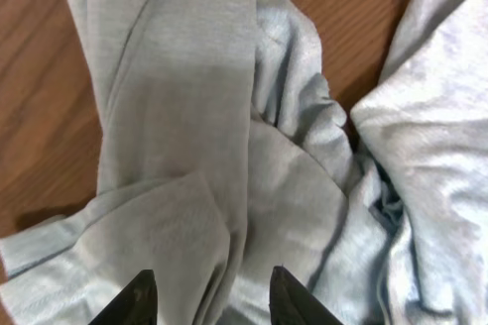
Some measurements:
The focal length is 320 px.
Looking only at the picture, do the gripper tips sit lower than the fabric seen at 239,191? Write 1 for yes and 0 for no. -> 1.
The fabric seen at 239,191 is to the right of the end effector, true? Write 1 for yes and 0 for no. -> 1
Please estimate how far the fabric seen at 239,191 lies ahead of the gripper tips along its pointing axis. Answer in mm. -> About 45 millimeters along the axis.
